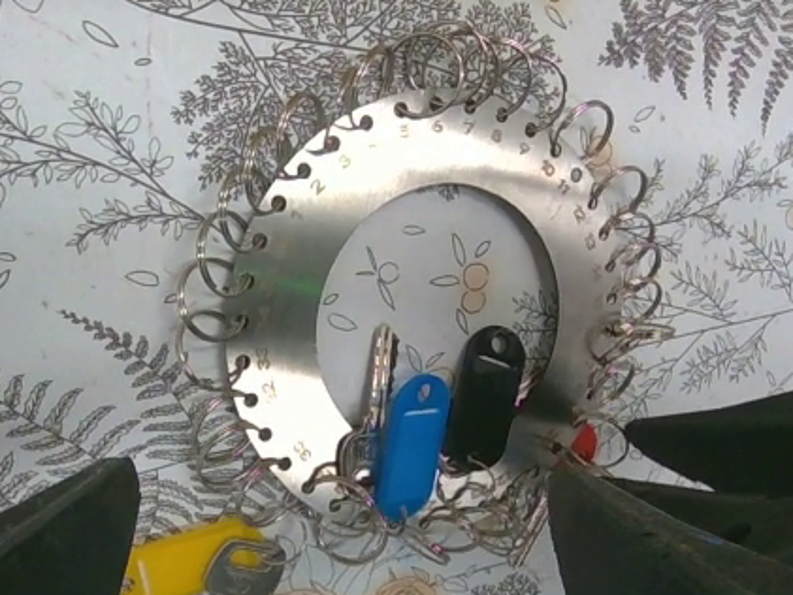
Would a person carrying the yellow tag over to the blue key have to move it toward the right or the left side of the photo? Answer: Right
When the yellow tag is moved to the blue key, is the motion up or down in the image? Answer: Up
